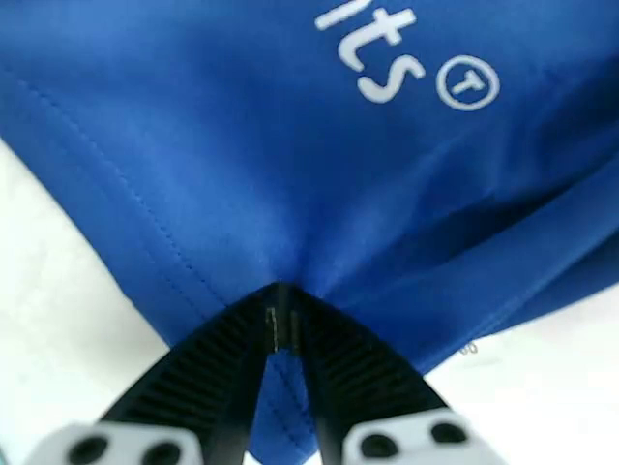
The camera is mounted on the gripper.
1. Pixel (50, 134) — depth, in m? No need to be exact.
0.12 m
2. How far away does the blue shirt near (290, 144) sit from the point where this was shot, in m? No need to be exact.
0.13 m
3. How far does the camera sit from pixel (121, 325), in m? No need to be exact.
0.13 m
